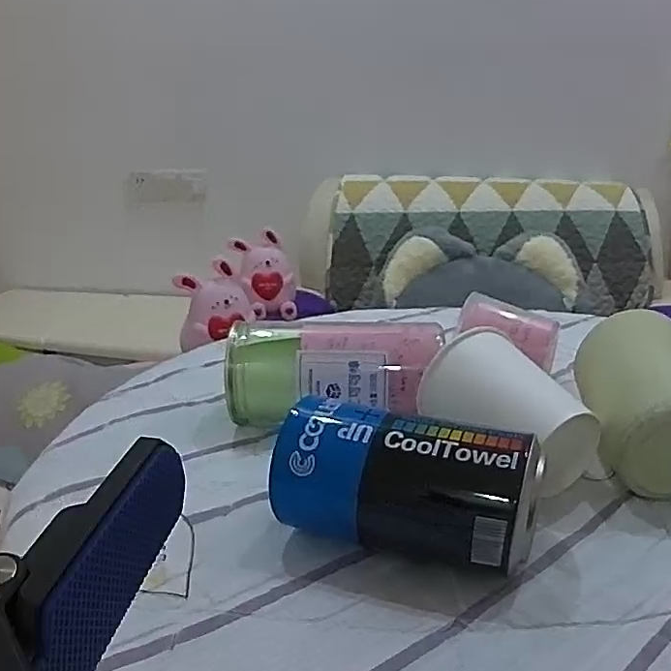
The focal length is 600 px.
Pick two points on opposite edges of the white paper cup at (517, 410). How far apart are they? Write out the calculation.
Real span ≈ 10.2 cm
Opposite edges: (436, 357), (591, 459)
Apparent span = sqrt((591 - 436)^2 + (459 - 357)^2) = 186 px
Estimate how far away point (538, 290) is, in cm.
105.5
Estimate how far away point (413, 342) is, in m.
0.36
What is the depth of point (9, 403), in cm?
94.0
